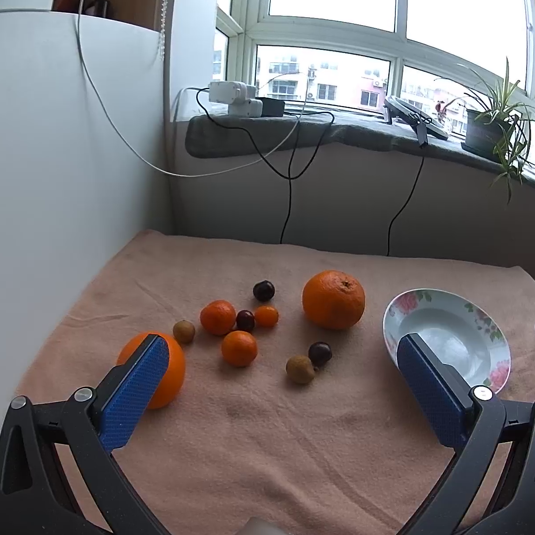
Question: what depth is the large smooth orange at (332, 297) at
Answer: 29.1 centimetres

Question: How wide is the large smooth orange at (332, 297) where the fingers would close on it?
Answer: 7.2 centimetres

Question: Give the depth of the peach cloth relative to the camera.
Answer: 18.4 centimetres

